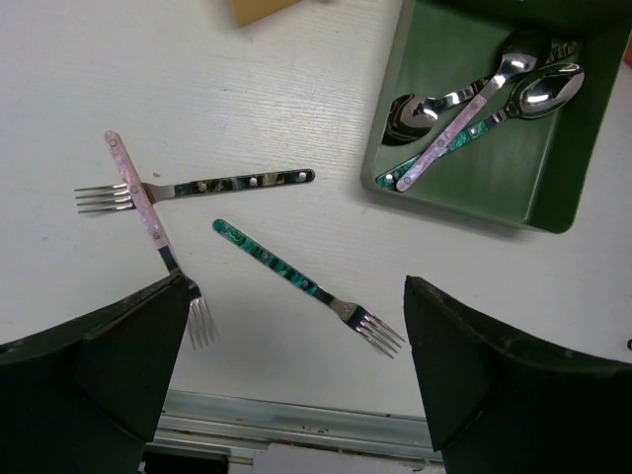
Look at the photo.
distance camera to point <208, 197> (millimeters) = 367
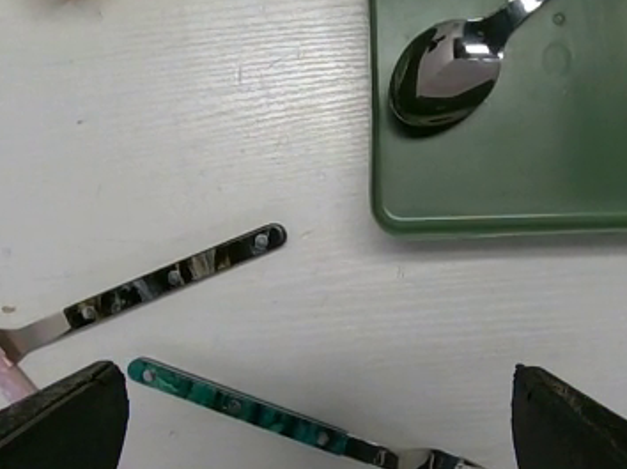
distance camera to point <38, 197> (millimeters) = 354
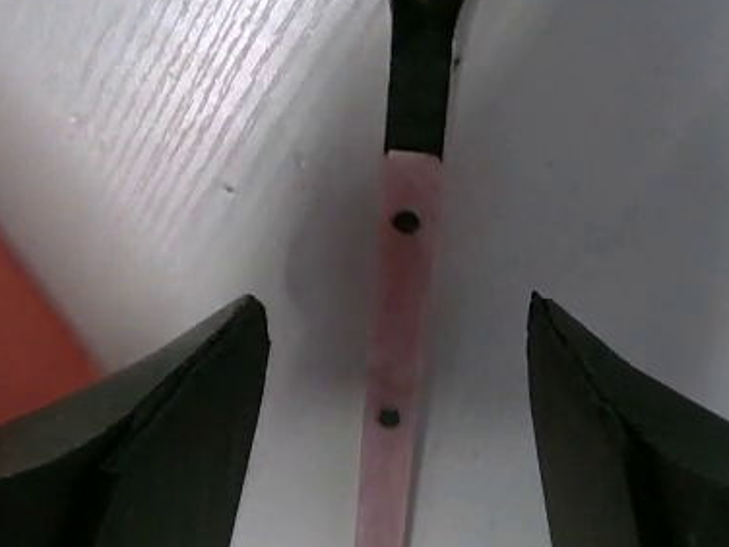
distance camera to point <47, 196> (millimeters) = 158
